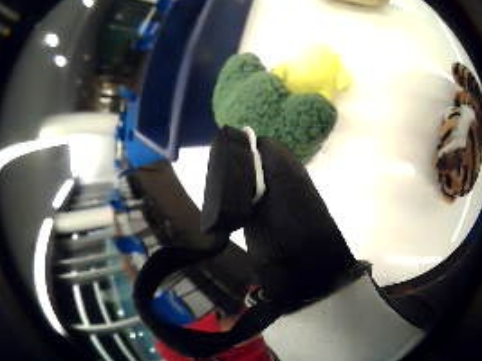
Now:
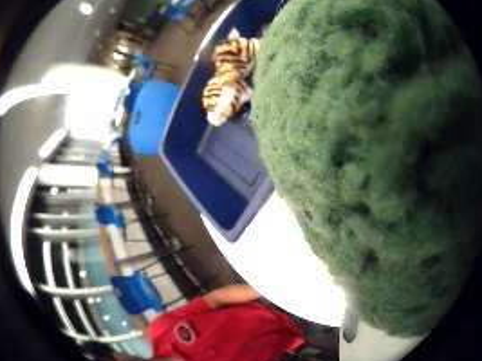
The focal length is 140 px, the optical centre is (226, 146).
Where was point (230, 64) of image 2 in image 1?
moved
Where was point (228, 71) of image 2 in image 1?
moved
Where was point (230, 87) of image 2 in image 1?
moved
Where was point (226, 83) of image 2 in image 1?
moved
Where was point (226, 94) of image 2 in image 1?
moved
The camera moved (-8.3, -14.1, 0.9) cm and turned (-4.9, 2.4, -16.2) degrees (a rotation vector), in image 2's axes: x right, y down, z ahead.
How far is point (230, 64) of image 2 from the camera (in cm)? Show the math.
Match in image 1: it moved, so can't triangulate
Estimated depth ≈ 20.2 cm
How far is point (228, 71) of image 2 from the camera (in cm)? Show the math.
Match in image 1: it moved, so can't triangulate
Estimated depth ≈ 20.4 cm
